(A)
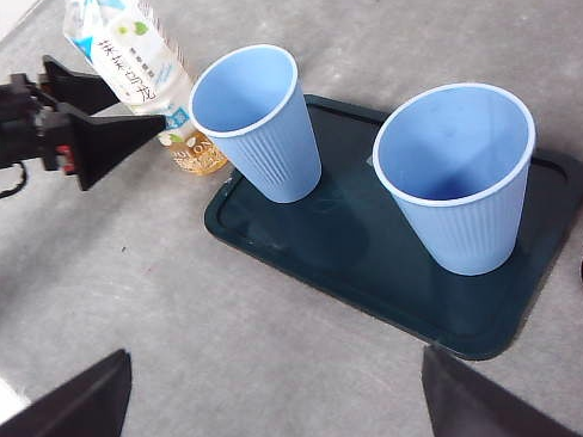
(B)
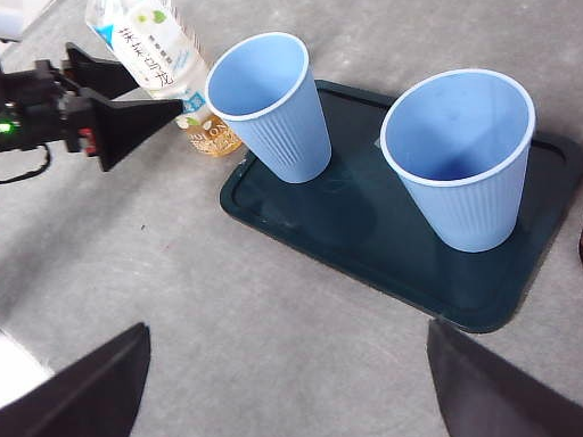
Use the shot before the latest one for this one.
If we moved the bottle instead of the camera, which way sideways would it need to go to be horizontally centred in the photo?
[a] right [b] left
[a]
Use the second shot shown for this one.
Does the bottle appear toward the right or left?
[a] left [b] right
[a]
